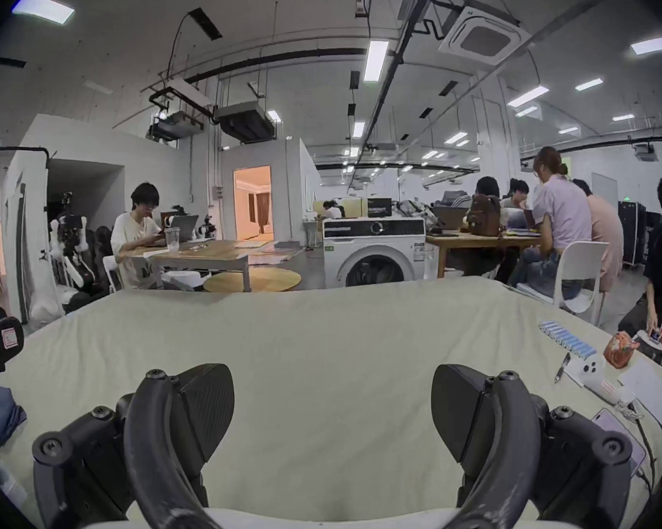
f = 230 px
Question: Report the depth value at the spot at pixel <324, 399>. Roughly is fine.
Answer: 0.35 metres

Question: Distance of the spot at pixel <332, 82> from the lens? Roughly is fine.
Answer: 5.59 metres

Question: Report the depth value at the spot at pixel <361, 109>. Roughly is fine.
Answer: 6.86 metres

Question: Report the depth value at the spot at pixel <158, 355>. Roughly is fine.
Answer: 0.43 metres

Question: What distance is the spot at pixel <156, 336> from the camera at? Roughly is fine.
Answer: 0.53 metres

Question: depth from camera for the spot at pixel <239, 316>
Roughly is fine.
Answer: 0.71 metres

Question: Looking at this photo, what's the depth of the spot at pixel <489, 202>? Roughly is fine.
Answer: 1.15 metres

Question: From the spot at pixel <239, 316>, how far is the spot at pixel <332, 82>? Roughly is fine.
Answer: 7.59 metres

